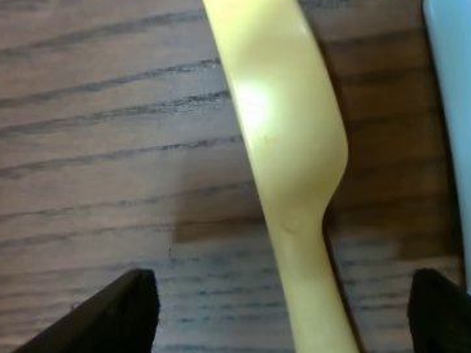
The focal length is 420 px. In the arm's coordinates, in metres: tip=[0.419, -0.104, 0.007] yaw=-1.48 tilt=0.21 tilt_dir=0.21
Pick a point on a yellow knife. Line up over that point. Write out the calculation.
Yellow knife: pixel (268, 96)
Going straight down, the gripper lands at: (277, 260)
Offset right in the picture ≈ -0.002 m
Offset up in the picture ≈ 0.041 m
Picture right, in the arm's axes = (cos(yaw), sin(yaw)) = (cos(-1.48), sin(-1.48)) = (0.091, -0.996)
Picture up, in the arm's axes = (-sin(yaw), cos(yaw)) = (0.996, 0.091)
Move = offset right × picture right + offset up × picture up = -0.002 × (0.091, -0.996) + 0.041 × (0.996, 0.091) = (0.041, 0.006) m
New position = tip + move = (0.419, -0.104) + (0.041, 0.006) = (0.460, -0.098) m
Distance to move = √(0.041² + 0.006²) = 0.041 m
Lined up already (within 0.02 m)? 0.041 ≥ 0.02, so no
